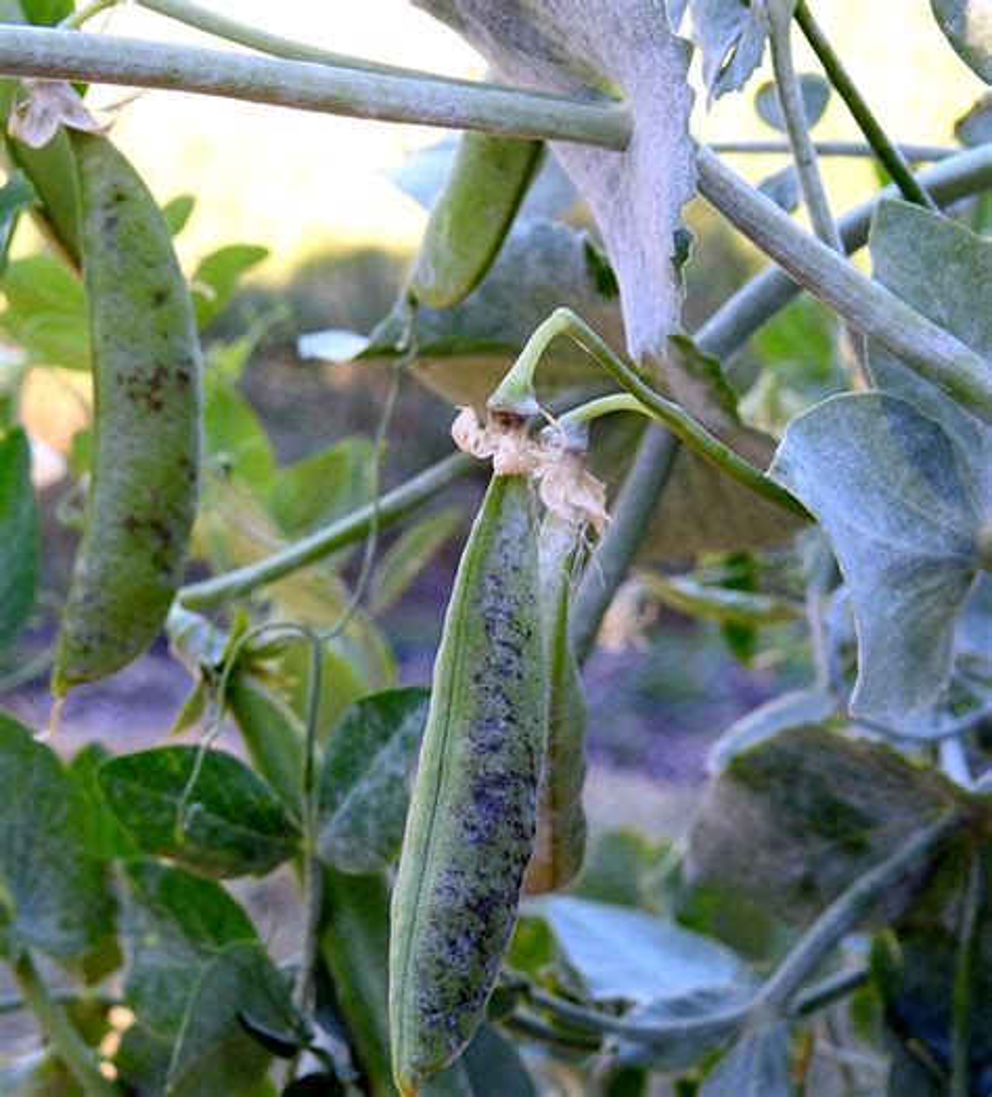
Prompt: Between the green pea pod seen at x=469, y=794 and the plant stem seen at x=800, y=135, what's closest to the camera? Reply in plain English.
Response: Pretty sure it's the green pea pod.

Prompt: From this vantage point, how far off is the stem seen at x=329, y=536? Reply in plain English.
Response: The stem seen at x=329, y=536 sits about 0.369 m away.

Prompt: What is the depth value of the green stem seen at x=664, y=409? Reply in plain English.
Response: Roughly 0.252 m from the viewpoint.

